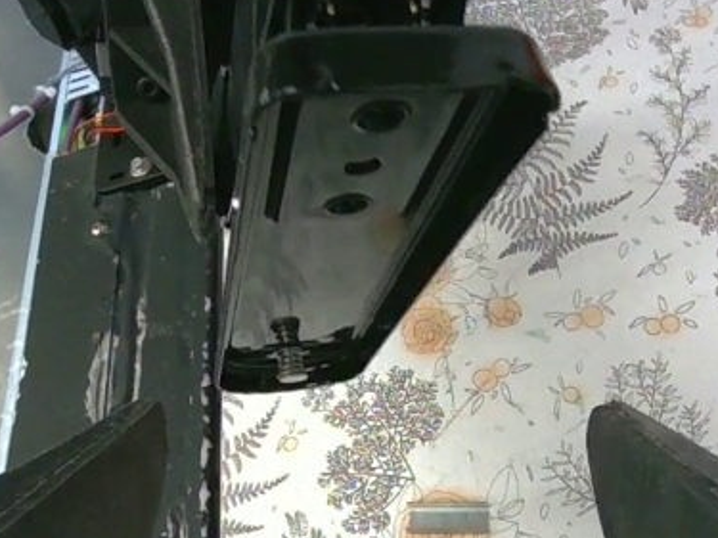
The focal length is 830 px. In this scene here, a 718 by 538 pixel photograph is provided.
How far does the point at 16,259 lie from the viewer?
54.5cm

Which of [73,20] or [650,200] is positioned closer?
[650,200]

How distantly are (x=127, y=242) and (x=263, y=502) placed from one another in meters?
0.205

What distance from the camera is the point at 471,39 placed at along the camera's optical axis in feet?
0.280

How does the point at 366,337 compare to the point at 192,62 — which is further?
the point at 192,62

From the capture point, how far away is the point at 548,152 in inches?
18.35

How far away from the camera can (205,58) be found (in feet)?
0.722

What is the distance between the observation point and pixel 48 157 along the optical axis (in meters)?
0.593

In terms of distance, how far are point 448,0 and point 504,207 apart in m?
0.363

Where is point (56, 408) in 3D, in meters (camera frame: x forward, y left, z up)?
(0.465, 0.170, -0.079)

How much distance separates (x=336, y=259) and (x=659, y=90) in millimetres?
390

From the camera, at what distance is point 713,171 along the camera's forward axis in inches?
16.83

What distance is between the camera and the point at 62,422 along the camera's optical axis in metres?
0.459

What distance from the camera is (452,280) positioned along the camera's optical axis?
1.439ft

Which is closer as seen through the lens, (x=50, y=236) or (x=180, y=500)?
(x=180, y=500)

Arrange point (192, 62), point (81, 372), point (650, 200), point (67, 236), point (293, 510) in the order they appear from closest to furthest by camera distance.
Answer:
point (192, 62), point (293, 510), point (650, 200), point (81, 372), point (67, 236)

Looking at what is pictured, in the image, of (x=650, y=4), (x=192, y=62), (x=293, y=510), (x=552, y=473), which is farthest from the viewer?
(x=650, y=4)

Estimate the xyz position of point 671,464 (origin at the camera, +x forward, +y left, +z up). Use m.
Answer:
(0.107, -0.041, -0.026)

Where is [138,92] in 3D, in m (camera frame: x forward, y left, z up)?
(0.241, 0.063, 0.050)

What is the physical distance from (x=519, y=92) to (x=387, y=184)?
24mm

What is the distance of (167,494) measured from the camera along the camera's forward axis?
417mm

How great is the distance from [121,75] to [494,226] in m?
0.253

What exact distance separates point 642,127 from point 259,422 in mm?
262
